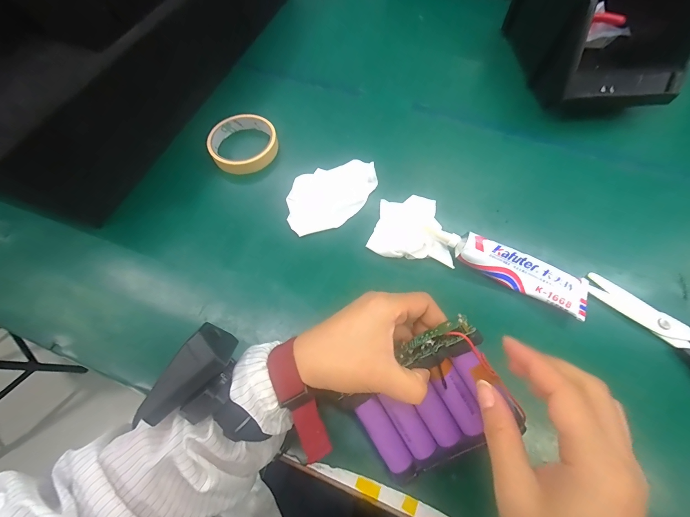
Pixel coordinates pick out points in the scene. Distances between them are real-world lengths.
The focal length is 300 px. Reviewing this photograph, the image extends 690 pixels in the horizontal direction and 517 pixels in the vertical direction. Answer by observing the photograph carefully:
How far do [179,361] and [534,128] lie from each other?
1.656 ft

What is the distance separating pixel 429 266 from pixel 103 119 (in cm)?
44.9

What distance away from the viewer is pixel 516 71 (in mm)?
474

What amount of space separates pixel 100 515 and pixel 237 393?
0.120 m

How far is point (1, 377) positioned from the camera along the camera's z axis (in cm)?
99.8

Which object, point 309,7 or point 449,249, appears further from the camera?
point 309,7

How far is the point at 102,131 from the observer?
0.407 metres

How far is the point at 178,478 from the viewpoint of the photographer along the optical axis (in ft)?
0.674

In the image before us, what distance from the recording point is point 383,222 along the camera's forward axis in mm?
349

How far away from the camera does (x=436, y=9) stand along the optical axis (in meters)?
0.545

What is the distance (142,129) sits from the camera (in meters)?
0.464

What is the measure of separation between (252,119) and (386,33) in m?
0.313

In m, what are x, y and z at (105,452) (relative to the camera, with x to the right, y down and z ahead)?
(-0.169, 0.136, 0.211)

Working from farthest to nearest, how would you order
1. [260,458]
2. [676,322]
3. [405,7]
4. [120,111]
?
[405,7], [120,111], [676,322], [260,458]

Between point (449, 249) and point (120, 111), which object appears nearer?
point (449, 249)

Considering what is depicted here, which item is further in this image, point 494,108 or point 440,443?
point 494,108

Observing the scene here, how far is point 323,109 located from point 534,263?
1.131 ft

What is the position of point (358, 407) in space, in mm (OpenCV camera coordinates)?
(10, 116, 233)

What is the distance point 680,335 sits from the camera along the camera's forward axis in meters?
0.291

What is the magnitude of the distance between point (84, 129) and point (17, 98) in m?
0.188

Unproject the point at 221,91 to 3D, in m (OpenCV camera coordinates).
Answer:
(-0.188, -0.255, 0.457)

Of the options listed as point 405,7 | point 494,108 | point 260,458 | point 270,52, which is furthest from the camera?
point 405,7

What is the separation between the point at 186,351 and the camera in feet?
0.657
